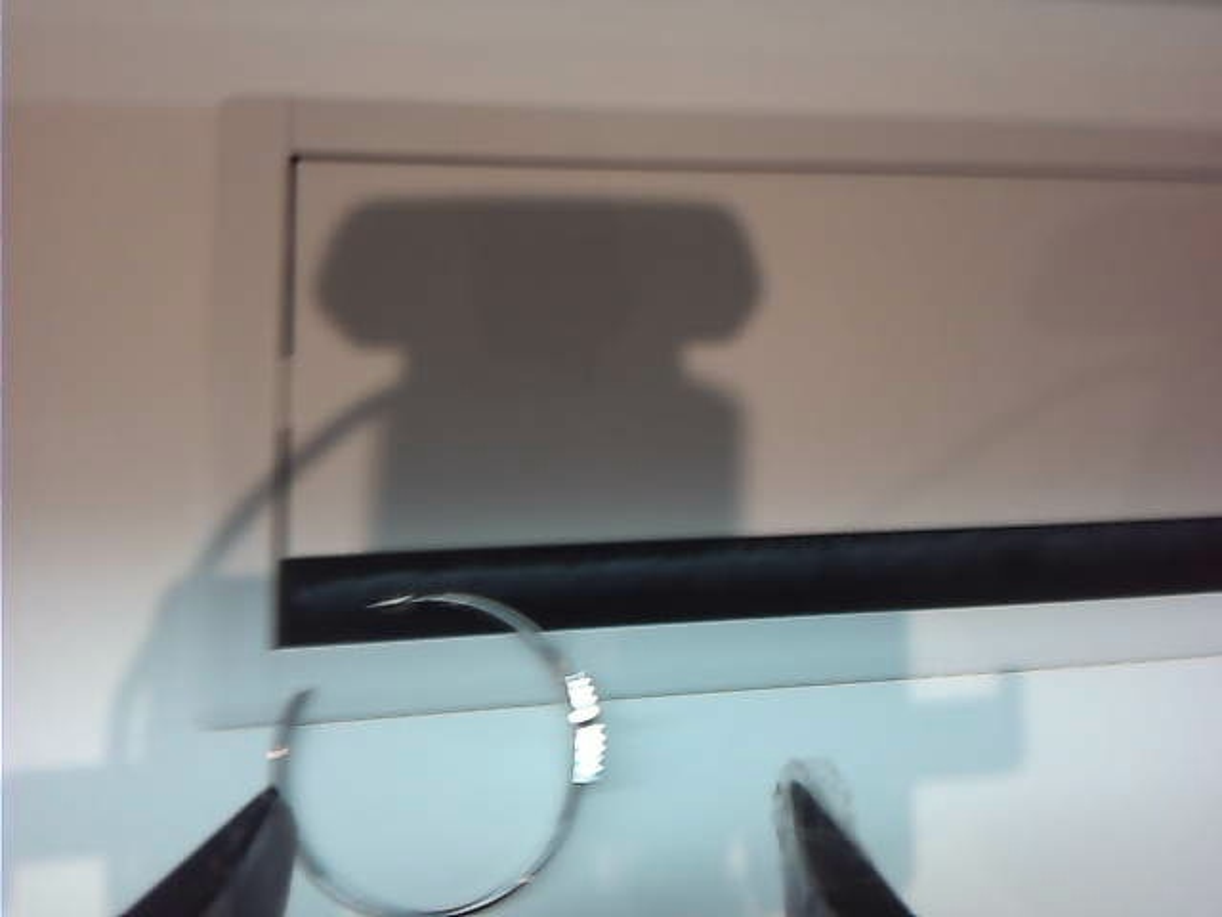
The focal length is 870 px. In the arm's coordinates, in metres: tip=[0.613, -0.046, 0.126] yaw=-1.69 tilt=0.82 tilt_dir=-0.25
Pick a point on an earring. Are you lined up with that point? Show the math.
Earring: at (443, 755)
Where the gripper would land if it went straight down: (525, 746)
Offset right in the picture ≈ -0.015 m
Offset up in the picture ≈ -0.002 m
Picture right, in the arm's axes = (cos(yaw), sin(yaw)) = (cos(-1.69), sin(-1.69)) = (-0.119, -0.993)
Picture up, in the arm's axes = (-sin(yaw), cos(yaw)) = (0.993, -0.119)
Move = offset right * picture right + offset up * picture up = -0.015 * (-0.119, -0.993) + (-0.002) * (0.993, -0.119) = (0.000, 0.015) m
Target = tip + move = (0.613, -0.046) + (0.000, 0.015) = (0.613, -0.031) m
Distance to move = sqrt(0.000^2 + 0.015^2) = 0.015 m
Lined up (within 0.02 m)? 0.015 < 0.02, so yes
